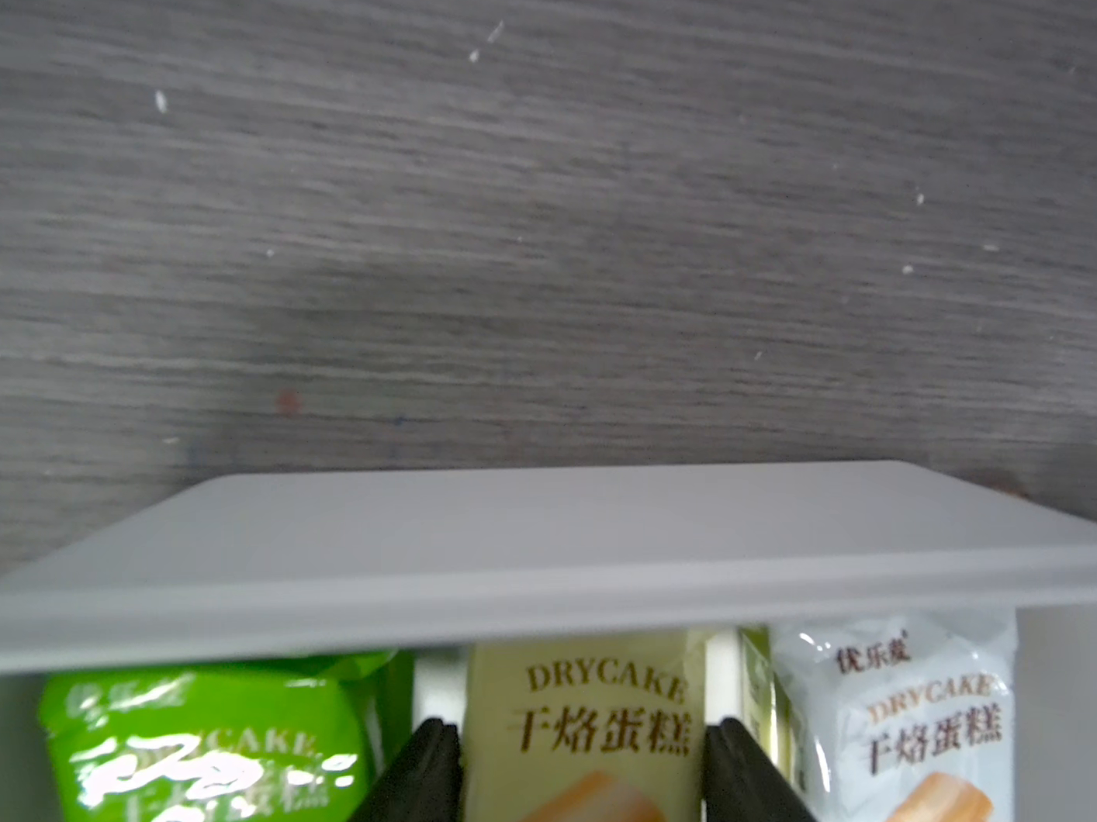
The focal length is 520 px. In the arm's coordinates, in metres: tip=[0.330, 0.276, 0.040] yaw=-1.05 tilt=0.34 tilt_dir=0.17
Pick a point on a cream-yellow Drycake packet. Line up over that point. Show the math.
Cream-yellow Drycake packet: at (581, 788)
Where the gripper would land: (601, 741)
Offset right in the picture ≈ -0.006 m
Offset up in the picture ≈ 0.012 m (measured in the arm's xy plane; from this camera angle, the point appears below the landing spot)
Picture right, in the arm's axes = (cos(yaw), sin(yaw)) = (cos(-1.05), sin(-1.05)) = (0.498, -0.867)
Picture up, in the arm's axes = (-sin(yaw), cos(yaw)) = (0.867, 0.498)
Move = offset right × picture right + offset up × picture up = -0.006 × (0.498, -0.867) + 0.012 × (0.867, 0.498) = (0.007, 0.011) m
Goal = tip + move = (0.330, 0.276) + (0.007, 0.011) = (0.337, 0.287) m
Length of the move = √(0.007² + 0.011²) = 0.013 m
Lined up already (within 0.02 m)? 0.013 < 0.02, so yes
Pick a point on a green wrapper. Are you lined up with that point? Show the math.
Green wrapper: at (212, 772)
Where the gripper would land: (601, 741)
Offset right in the picture ≈ -0.059 m
Offset up in the picture ≈ 0.008 m (measured in the arm's xy plane; from this camera angle, the point appears below the landing spot)
Picture right, in the arm's axes = (cos(yaw), sin(yaw)) = (cos(-1.05), sin(-1.05)) = (0.498, -0.867)
Picture up, in the arm's axes = (-sin(yaw), cos(yaw)) = (0.867, 0.498)
Move = offset right × picture right + offset up × picture up = -0.059 × (0.498, -0.867) + 0.008 × (0.867, 0.498) = (-0.022, 0.055) m
Goal = tip + move = (0.330, 0.276) + (-0.022, 0.055) = (0.308, 0.331) m
Length of the move = √((-0.022)² + 0.055²) = 0.059 m
Lined up (within 0.02 m)? 0.059 ≥ 0.02, so no
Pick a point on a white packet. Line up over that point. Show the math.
White packet: at (915, 749)
Where the gripper would land: (601, 741)
Offset right in the picture ≈ 0.059 m
Offset up in the picture ≈ -0.002 m
Picture right, in the arm's axes = (cos(yaw), sin(yaw)) = (cos(-1.05), sin(-1.05)) = (0.498, -0.867)
Picture up, in the arm's axes = (-sin(yaw), cos(yaw)) = (0.867, 0.498)
Move = offset right × picture right + offset up × picture up = 0.059 × (0.498, -0.867) + (-0.002) × (0.867, 0.498) = (0.028, -0.052) m
Goal = tip + move = (0.330, 0.276) + (0.028, -0.052) = (0.358, 0.224) m
Length of the move = √(0.028² + (-0.052)²) = 0.059 m
Lined up already (within 0.02 m)? 0.059 ≥ 0.02, so no
